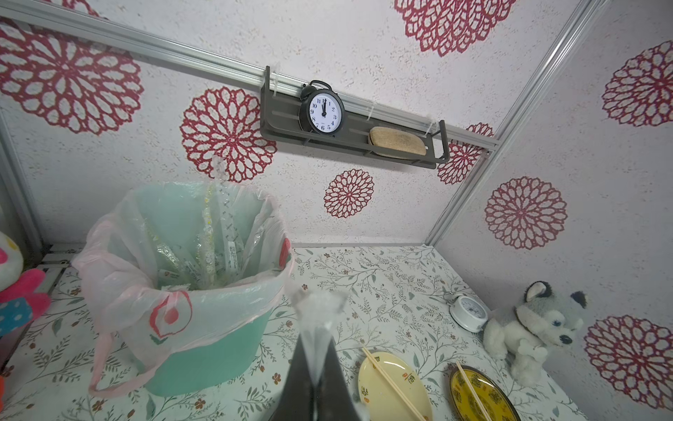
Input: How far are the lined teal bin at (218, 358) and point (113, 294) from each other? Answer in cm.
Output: Estimated: 17.9 centimetres.
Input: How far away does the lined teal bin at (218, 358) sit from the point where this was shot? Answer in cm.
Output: 33.7 centimetres, roughly.
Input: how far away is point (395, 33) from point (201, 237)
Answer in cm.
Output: ~56.2 centimetres
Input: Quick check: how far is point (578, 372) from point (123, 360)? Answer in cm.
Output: Estimated: 103.7 centimetres.
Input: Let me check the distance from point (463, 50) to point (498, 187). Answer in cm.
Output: I'd say 46.9 centimetres.
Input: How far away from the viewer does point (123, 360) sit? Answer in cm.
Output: Estimated at 39.3 centimetres.
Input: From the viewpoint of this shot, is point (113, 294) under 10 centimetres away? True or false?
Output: false
